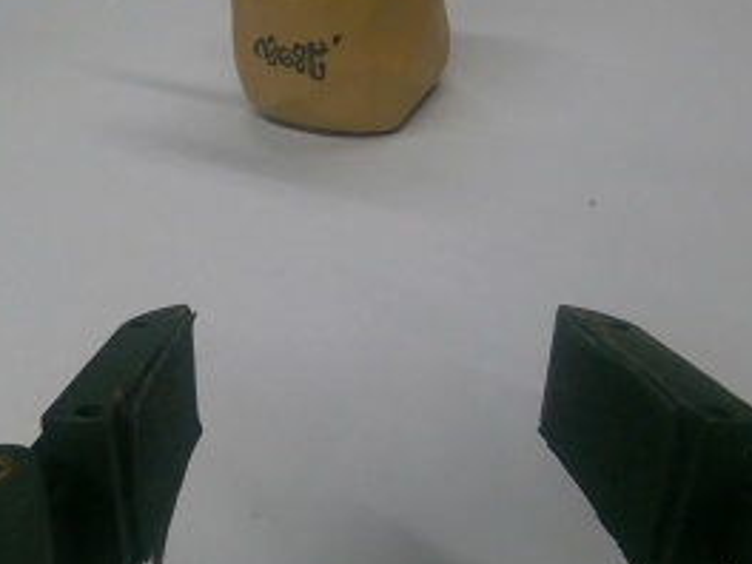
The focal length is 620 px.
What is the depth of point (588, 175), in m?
0.203
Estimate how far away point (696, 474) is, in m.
0.070
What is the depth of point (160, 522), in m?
0.083
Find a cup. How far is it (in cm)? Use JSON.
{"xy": [343, 52], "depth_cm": 21.1}
